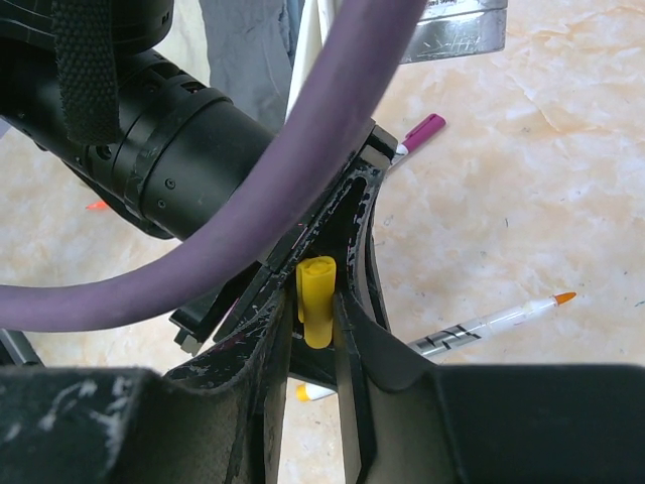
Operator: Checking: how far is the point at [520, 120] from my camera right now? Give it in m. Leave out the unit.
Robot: 0.326
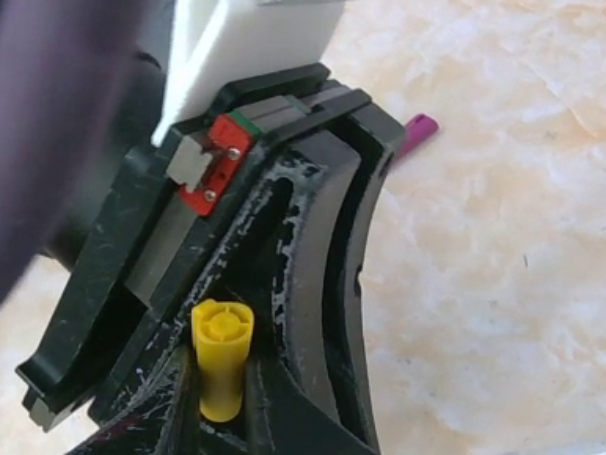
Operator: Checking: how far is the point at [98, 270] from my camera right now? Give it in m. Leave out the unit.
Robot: 0.128
